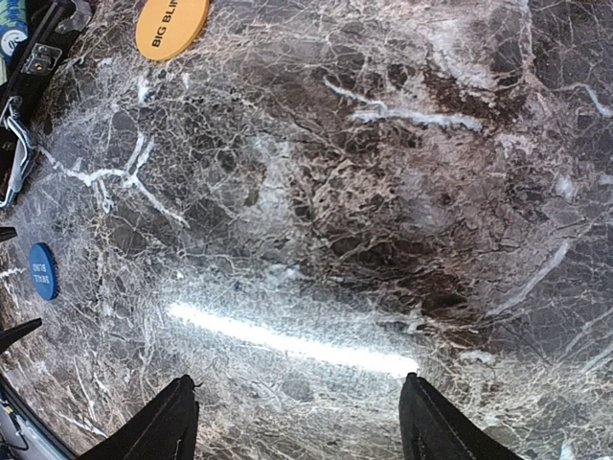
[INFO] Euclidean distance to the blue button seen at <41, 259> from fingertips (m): 0.240
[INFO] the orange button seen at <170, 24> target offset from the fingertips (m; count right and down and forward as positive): -0.065, -0.123, 0.105
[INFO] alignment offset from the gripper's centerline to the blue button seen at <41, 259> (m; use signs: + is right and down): -0.208, 0.024
